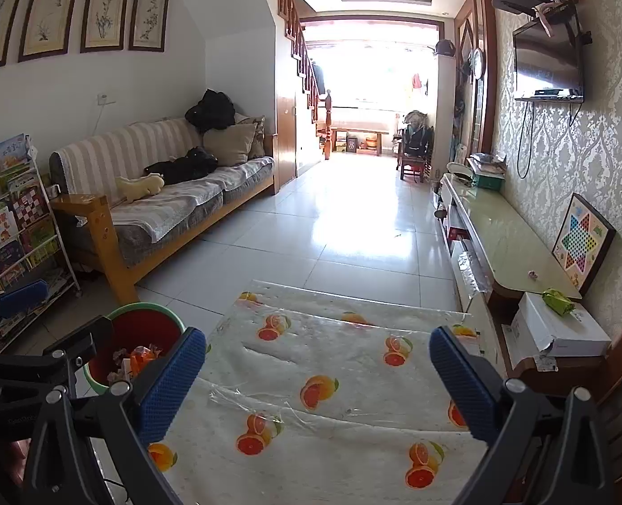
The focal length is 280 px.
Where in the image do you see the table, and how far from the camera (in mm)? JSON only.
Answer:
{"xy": [342, 364], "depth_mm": 458}

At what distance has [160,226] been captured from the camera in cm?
123.1

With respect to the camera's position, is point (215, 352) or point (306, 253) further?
point (306, 253)

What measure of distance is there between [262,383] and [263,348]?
8.1 centimetres

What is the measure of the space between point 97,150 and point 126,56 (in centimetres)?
91.9

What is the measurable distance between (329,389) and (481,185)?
6.026 feet

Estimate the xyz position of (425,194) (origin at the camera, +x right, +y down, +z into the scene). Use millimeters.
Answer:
(1250, -634, 2786)

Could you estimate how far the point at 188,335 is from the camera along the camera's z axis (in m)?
0.101

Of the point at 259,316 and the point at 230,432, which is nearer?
the point at 230,432

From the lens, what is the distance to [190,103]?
2.258 m

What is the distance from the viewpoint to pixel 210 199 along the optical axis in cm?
162.9

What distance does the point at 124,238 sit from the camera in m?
1.055

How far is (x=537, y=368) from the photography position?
1.485ft

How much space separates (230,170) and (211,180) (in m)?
0.337

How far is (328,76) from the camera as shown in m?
3.785

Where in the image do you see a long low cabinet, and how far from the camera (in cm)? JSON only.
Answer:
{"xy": [499, 238], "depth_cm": 98.9}

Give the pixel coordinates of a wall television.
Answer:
(548,60)

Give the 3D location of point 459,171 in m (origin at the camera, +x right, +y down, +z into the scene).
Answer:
(1.126, -0.620, 1.820)

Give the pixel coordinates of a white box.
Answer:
[562, 323]

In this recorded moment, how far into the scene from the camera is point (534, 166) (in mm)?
1093

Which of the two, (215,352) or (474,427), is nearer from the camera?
(474,427)
